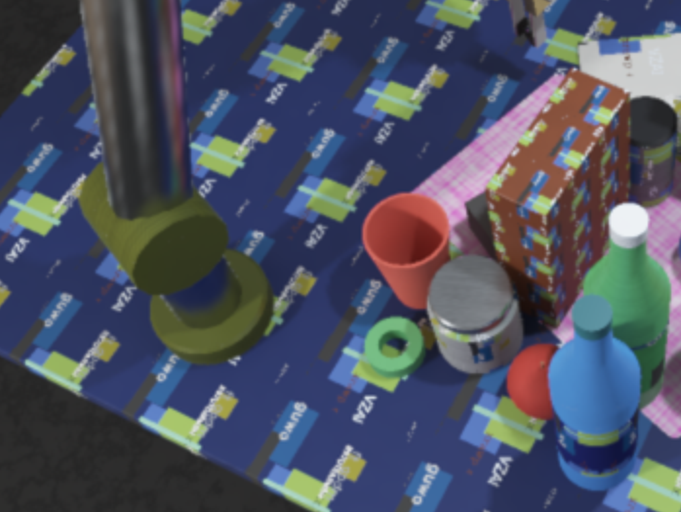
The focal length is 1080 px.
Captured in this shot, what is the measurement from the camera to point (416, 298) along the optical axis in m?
1.124

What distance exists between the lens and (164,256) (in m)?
1.005

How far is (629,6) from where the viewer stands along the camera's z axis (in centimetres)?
129.9

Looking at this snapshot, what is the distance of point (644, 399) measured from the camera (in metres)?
1.025

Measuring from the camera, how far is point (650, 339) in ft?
2.991

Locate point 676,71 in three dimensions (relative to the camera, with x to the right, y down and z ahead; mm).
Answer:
(393, -217, 1223)

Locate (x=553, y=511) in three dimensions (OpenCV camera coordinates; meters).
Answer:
(0.201, 0.242, 1.014)

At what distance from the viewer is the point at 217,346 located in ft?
3.755

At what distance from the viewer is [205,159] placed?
4.315ft

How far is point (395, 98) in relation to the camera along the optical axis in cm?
130.3

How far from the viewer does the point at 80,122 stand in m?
1.385
